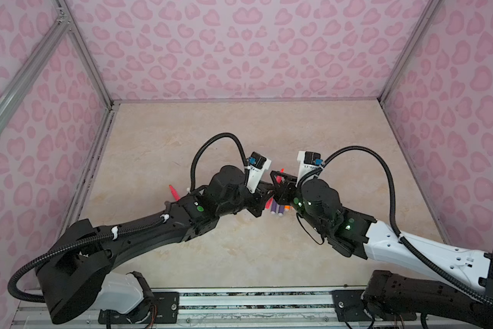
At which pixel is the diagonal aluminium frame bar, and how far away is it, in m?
(56, 34), 0.871 m
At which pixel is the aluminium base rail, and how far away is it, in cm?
(191, 308), 76.0 cm
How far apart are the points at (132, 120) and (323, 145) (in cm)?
76.3
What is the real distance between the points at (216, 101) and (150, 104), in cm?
28.0
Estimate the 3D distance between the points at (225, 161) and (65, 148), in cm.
54.9
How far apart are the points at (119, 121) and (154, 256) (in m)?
0.577
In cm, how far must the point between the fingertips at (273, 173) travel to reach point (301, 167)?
10.9
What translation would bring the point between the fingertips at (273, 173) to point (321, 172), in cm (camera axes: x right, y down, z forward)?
9.7, -2.0, -10.9
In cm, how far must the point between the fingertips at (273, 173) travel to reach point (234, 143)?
19.6
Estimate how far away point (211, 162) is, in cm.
104.3
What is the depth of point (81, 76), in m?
1.077
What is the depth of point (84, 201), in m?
0.969
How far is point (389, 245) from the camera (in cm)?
52.4
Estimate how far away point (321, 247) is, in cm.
85.3
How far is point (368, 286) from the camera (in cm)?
67.5
